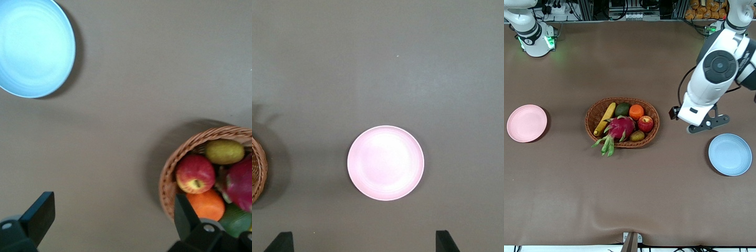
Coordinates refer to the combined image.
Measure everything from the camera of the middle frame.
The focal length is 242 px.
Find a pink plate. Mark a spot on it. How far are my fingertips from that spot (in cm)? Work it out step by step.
Where the fingertips would meet: pixel (364, 235), depth ≈ 16.4 cm
Pink plate: pixel (385, 163), depth ≈ 63.0 cm
Forward = object depth - fingertip depth = 63.0 - 16.4 = 46.6 cm
Right of the fingertips ≈ 2.4 cm
Down from the fingertips ≈ -1.9 cm
Distance = √(forward² + right² + down²) = √(46.6² + 2.4² + (-1.9)²) = 46.7 cm
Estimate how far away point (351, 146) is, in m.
0.615
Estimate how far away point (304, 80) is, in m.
0.614
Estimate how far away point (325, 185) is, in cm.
65.5
